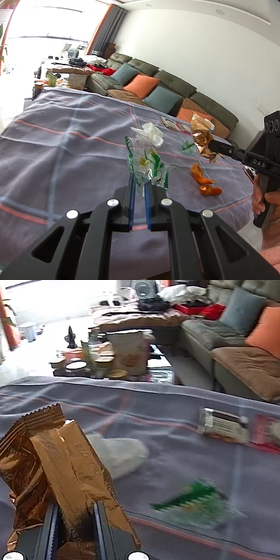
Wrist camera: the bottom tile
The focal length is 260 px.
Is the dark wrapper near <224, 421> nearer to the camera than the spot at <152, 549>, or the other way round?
the spot at <152, 549>
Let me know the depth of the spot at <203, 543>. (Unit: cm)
19.8 cm
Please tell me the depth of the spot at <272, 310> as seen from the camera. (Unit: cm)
153.3 cm
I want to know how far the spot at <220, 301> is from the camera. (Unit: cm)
234.6 cm
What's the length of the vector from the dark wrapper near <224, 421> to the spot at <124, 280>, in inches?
149.4 in
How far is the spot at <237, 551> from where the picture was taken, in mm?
189 mm
